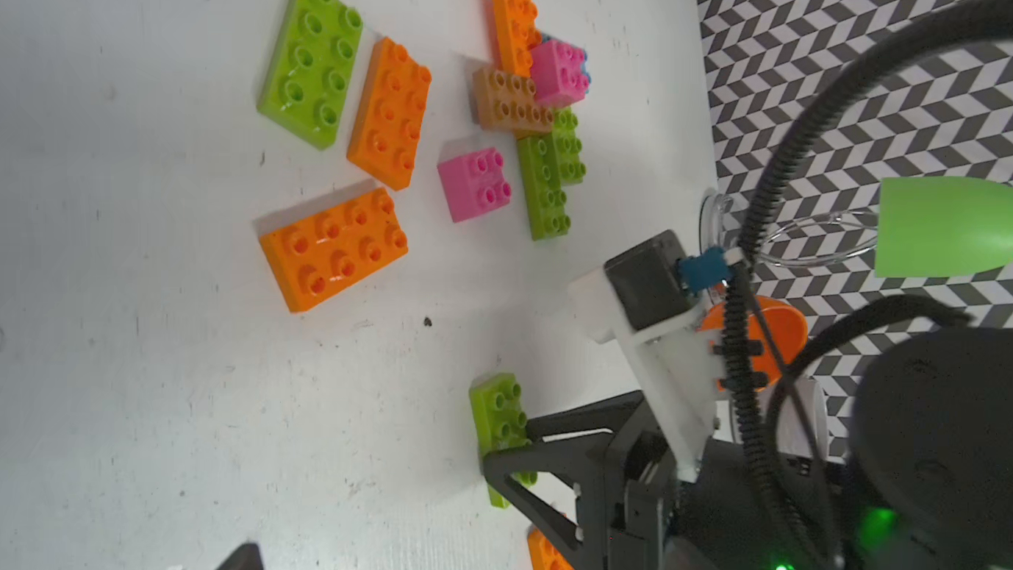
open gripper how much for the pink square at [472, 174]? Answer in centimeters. 3.6
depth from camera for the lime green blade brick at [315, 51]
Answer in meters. 0.214
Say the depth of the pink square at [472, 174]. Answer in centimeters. 26.6
